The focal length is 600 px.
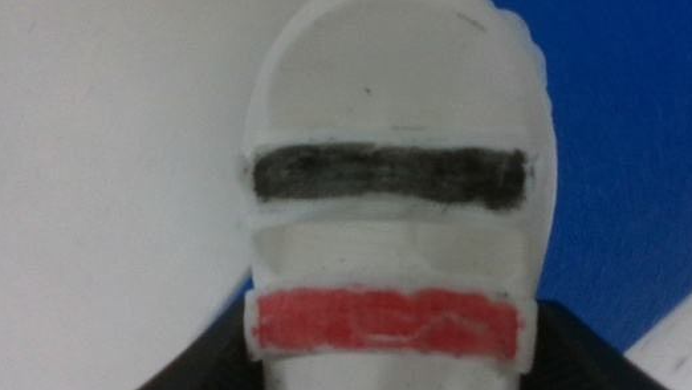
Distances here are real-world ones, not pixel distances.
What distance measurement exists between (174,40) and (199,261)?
0.07 m

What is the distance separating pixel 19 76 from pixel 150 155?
0.04 m

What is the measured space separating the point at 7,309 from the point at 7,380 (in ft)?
0.09

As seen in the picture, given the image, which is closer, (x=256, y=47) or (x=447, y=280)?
(x=447, y=280)

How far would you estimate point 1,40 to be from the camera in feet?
0.58

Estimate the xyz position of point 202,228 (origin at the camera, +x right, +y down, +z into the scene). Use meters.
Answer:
(-0.043, 0.010, 0.181)

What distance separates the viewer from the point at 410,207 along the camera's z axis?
0.09 meters

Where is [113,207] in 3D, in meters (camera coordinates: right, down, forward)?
(-0.071, 0.004, 0.185)

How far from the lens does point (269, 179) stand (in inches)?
3.55

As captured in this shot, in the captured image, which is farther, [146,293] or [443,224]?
[146,293]

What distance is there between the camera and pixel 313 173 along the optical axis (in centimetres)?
8.8

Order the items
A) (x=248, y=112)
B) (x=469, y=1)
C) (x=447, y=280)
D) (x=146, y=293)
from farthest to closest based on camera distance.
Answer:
(x=146, y=293)
(x=248, y=112)
(x=469, y=1)
(x=447, y=280)

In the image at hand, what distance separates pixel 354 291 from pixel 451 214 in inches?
0.71

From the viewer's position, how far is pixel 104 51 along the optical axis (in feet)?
0.56

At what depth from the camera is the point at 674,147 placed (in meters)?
0.15

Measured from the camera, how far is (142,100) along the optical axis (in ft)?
0.57

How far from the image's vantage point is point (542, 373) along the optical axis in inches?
4.18

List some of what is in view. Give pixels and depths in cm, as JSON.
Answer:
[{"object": "mat", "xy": [675, 130], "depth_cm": 14.9}, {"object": "shoe", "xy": [390, 208], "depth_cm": 8.7}]
